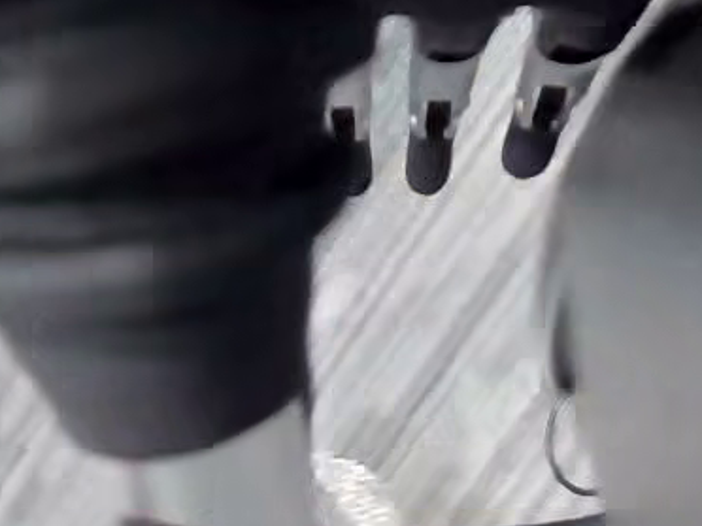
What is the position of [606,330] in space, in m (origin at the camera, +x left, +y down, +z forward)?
(-0.061, 0.016, 0.133)

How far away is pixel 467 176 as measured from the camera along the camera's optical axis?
0.624 m

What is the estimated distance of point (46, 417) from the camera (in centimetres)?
74.8

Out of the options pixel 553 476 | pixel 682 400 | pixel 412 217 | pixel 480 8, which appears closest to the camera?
pixel 480 8

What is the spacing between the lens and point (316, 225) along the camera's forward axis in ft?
0.206

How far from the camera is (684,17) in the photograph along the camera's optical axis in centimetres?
13.1

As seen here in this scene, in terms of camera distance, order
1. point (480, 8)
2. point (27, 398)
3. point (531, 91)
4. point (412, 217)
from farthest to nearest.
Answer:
point (27, 398)
point (412, 217)
point (531, 91)
point (480, 8)

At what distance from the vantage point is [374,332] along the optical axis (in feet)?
2.077

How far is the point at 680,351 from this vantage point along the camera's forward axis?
110mm

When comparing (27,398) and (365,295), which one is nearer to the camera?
(365,295)

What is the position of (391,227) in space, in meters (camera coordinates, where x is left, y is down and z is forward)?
(-0.046, -0.041, 0.645)

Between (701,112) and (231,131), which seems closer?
(231,131)

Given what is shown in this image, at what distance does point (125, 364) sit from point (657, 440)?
106 mm

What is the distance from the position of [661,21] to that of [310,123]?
0.127 meters

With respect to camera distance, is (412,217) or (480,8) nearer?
(480,8)

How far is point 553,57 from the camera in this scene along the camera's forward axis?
126 millimetres

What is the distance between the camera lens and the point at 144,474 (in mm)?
63

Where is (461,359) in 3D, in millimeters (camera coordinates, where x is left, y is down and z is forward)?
(-116, 101, 594)

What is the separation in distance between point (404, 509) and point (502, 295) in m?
0.246

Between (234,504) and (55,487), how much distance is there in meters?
0.790

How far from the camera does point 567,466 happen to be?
1.779 feet

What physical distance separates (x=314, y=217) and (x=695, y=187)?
0.092 metres

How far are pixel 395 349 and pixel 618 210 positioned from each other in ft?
1.641
